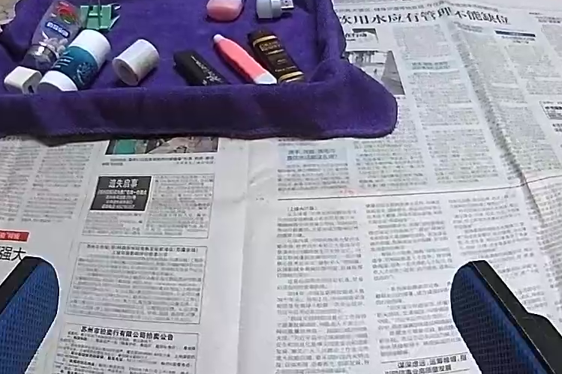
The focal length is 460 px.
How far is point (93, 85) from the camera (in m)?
0.398
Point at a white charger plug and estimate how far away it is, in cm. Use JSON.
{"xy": [19, 78], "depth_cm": 37.5}
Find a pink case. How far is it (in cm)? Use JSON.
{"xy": [226, 2], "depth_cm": 43.8}
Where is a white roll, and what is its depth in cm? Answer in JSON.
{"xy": [135, 60], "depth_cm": 37.6}
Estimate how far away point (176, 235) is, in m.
0.291
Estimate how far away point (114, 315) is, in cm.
25.5
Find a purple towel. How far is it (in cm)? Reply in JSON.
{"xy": [172, 121], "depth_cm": 34.2}
